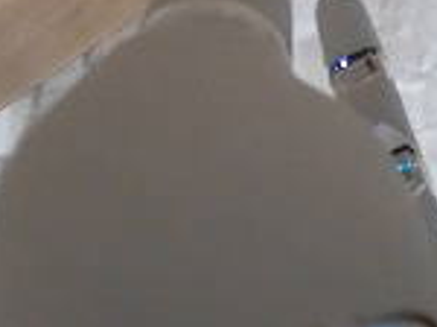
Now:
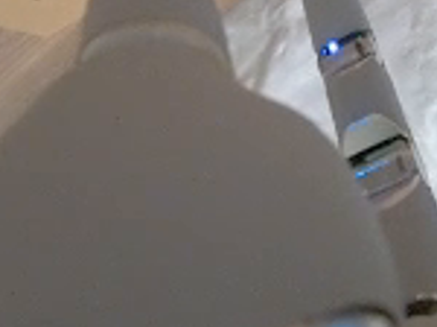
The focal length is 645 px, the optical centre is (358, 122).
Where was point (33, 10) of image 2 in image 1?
out of view
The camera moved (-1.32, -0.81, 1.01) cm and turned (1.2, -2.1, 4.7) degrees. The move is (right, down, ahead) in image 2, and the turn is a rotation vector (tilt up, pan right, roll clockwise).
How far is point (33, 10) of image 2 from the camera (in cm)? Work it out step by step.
Same point in image 1: out of view, so can't triangulate
Depth by eye ≈ 29.2 cm
